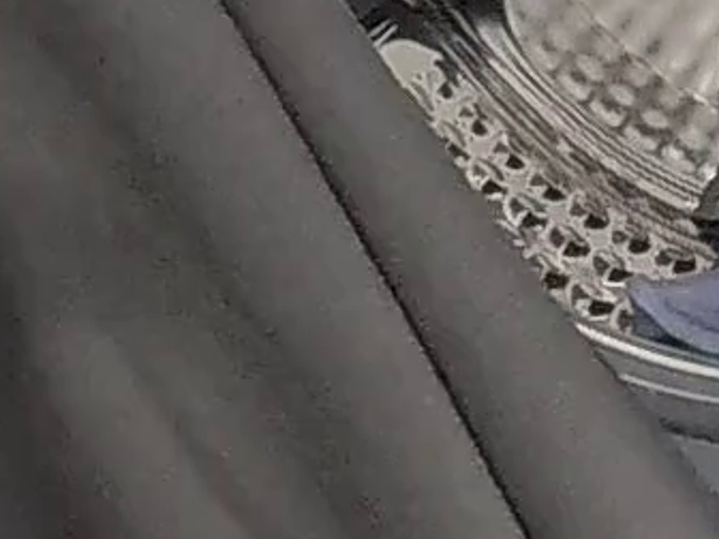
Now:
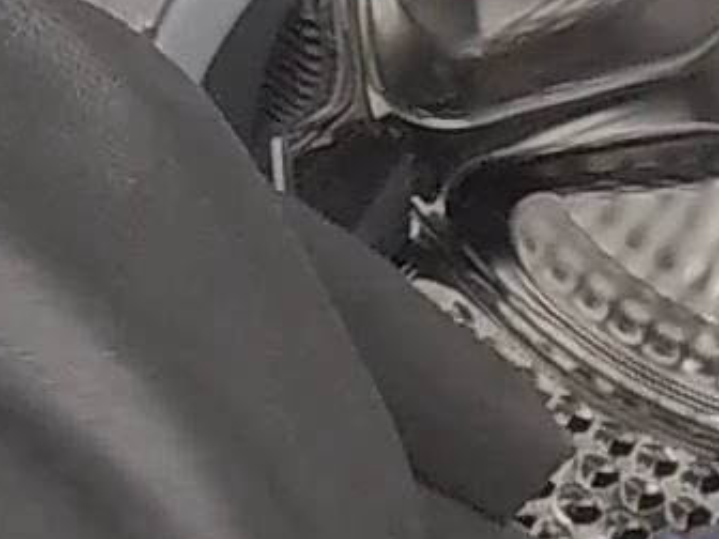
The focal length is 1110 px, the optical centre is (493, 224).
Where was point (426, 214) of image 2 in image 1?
out of view
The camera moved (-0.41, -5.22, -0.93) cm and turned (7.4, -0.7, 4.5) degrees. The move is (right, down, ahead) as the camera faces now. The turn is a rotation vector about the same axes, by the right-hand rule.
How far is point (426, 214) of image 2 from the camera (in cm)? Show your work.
Same point in image 1: out of view, so can't triangulate
Depth by eye ≈ 63.5 cm
